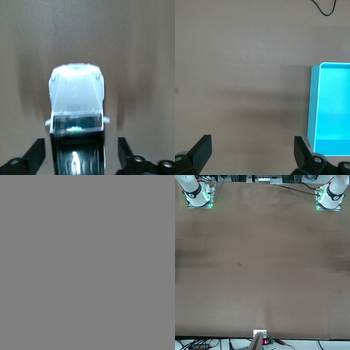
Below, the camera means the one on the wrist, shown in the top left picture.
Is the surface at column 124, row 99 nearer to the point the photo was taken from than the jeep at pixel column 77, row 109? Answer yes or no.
no

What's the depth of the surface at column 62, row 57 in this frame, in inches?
5.9 in

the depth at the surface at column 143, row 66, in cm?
15.3 cm

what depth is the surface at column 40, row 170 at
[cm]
17.6 cm

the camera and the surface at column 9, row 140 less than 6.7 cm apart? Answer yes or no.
no

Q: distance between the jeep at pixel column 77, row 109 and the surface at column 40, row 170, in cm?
10.8 cm

